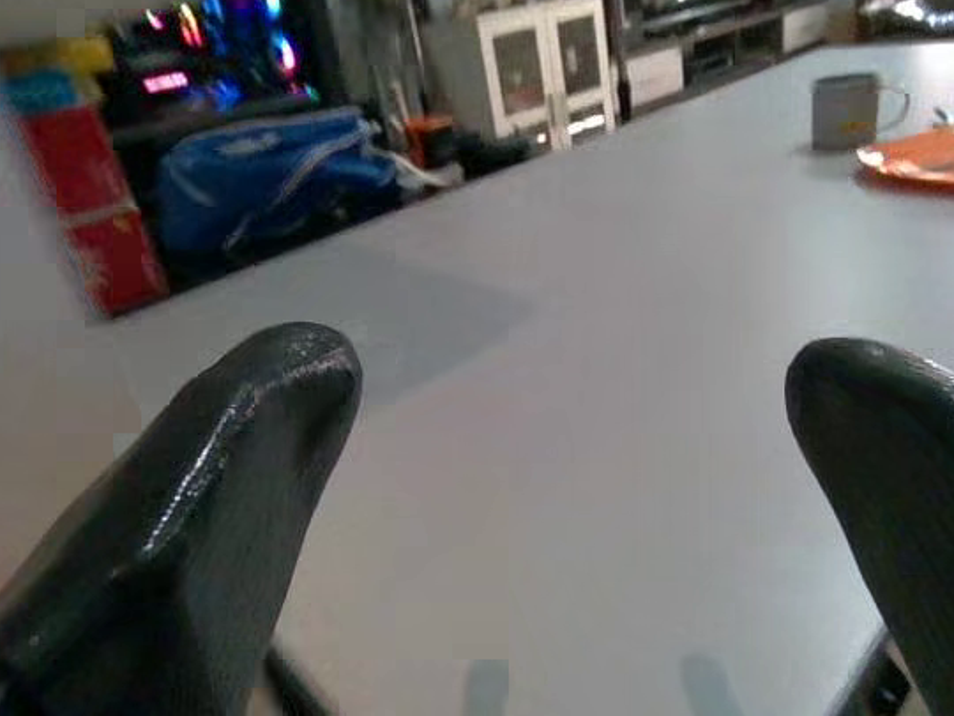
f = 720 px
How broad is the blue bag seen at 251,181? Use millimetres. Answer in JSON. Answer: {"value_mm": 150}
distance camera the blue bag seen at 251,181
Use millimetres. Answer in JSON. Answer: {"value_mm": 866}
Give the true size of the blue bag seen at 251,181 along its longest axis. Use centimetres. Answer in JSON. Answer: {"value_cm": 27.6}
